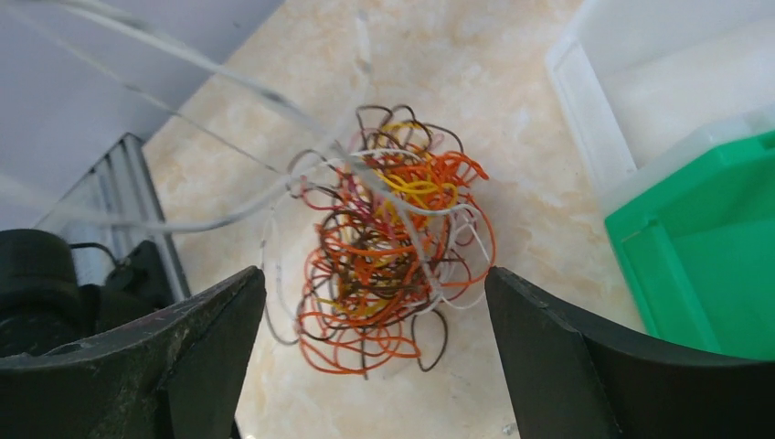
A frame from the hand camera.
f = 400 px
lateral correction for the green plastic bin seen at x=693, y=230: 0.17 m right
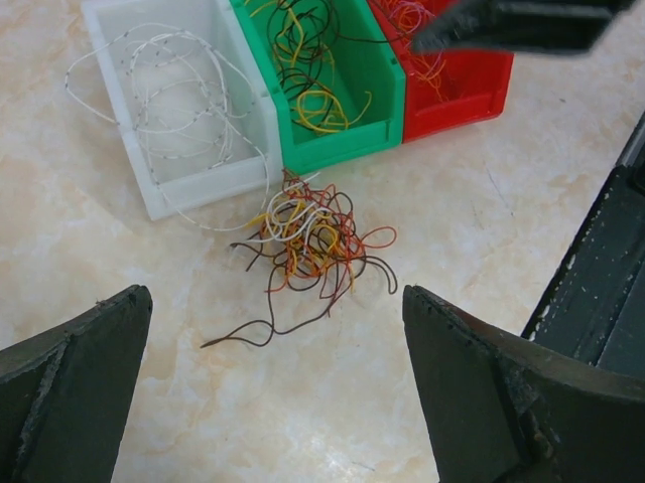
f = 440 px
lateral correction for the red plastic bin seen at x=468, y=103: 0.19 m right
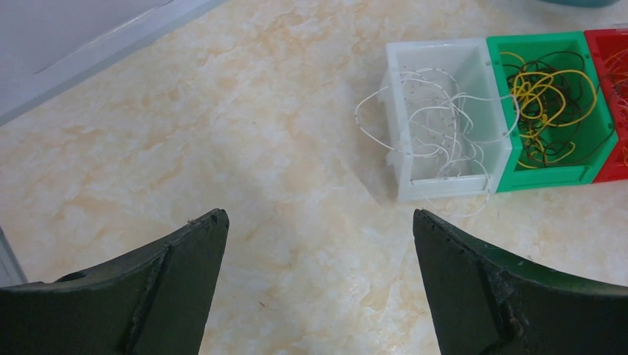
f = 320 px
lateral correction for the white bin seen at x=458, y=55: 0.17 m right
